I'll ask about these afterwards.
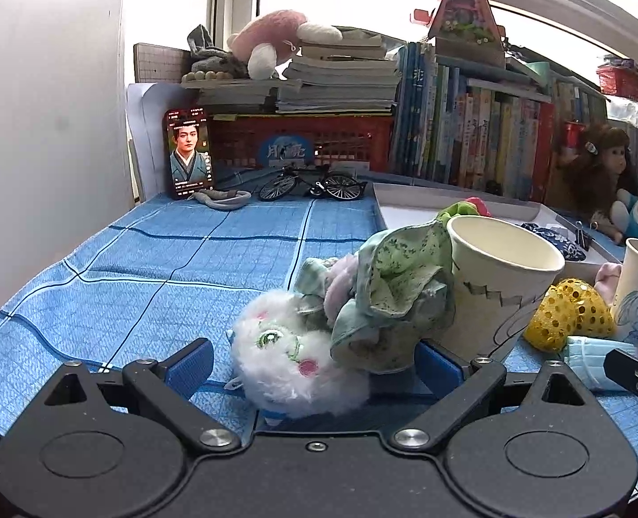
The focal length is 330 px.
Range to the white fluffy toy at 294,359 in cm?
about 15.8cm
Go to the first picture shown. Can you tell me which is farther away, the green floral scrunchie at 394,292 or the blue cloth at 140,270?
the blue cloth
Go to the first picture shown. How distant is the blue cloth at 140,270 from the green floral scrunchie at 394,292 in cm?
about 25.1cm
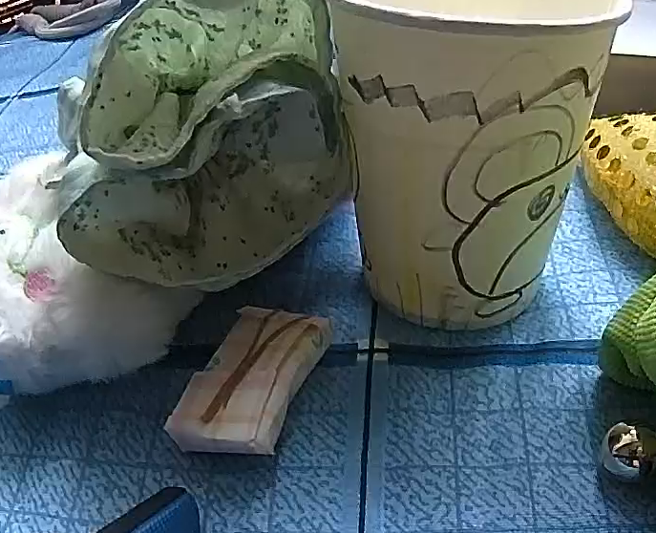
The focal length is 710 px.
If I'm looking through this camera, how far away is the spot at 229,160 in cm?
about 18.3cm
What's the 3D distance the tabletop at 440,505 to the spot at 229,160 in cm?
about 10.0cm
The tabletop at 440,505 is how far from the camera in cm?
about 15.1cm
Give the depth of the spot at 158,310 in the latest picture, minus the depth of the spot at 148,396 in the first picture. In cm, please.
11.0cm
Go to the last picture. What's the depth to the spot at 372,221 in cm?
about 18.6cm
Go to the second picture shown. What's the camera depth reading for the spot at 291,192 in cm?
about 18.8cm
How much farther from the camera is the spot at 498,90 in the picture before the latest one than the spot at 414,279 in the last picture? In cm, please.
35.0cm
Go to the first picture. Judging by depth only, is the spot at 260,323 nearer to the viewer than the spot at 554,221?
yes
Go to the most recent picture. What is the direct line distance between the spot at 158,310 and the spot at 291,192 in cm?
about 4.6cm
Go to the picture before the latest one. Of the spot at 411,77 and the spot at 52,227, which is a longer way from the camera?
the spot at 411,77
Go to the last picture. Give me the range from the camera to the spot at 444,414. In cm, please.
about 17.1cm
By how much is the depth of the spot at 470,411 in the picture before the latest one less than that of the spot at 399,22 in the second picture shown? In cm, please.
7.2cm
